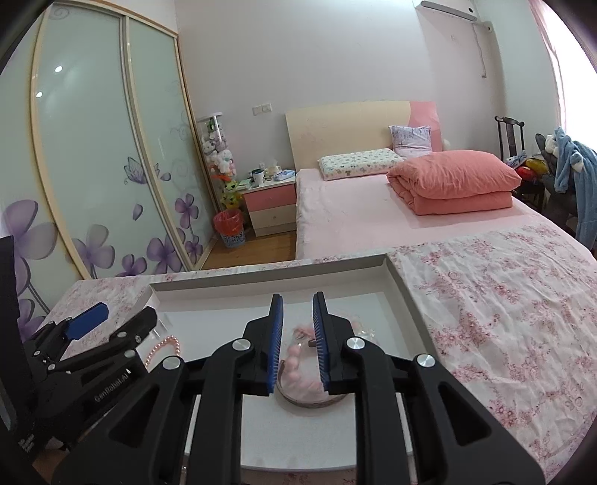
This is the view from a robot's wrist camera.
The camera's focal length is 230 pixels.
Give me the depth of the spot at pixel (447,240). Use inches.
About 11.9 inches from the camera.
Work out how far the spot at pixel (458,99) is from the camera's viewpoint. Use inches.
Depth: 65.2 inches.
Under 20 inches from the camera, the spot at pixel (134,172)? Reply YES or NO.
NO
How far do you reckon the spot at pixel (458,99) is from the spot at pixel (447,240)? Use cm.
Roughly 252.7 centimetres.
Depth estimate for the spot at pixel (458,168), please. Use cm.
Close to 88.1 centimetres.
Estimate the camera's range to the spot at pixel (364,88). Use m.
Depth: 1.735 metres.
